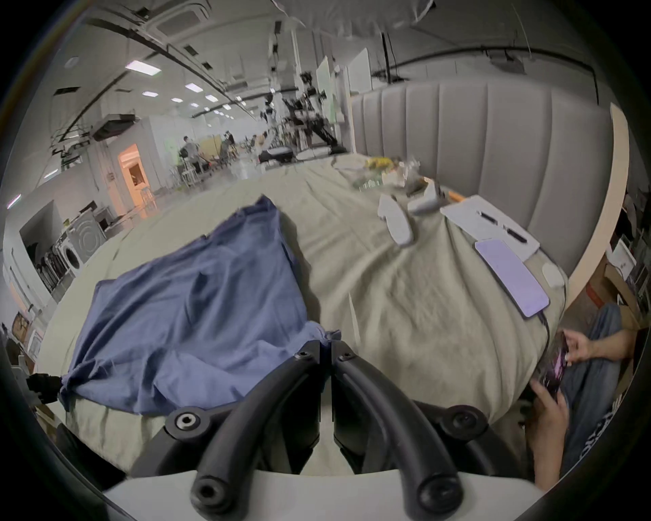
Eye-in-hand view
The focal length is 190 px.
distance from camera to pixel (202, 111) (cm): 420.1
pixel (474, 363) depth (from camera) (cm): 14.0
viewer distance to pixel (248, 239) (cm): 35.1
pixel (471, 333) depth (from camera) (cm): 16.5
